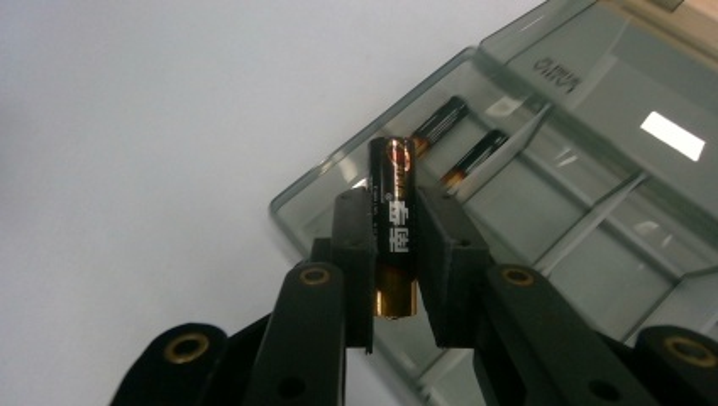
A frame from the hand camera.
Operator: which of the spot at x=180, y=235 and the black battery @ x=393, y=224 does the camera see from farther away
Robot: the spot at x=180, y=235
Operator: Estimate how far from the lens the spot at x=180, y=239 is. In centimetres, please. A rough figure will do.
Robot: 21 centimetres
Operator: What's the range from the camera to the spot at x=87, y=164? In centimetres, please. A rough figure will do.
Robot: 23 centimetres
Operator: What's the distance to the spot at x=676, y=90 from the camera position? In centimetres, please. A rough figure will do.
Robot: 21 centimetres
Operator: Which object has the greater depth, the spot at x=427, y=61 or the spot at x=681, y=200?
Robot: the spot at x=427, y=61
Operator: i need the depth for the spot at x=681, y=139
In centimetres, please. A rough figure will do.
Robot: 20 centimetres
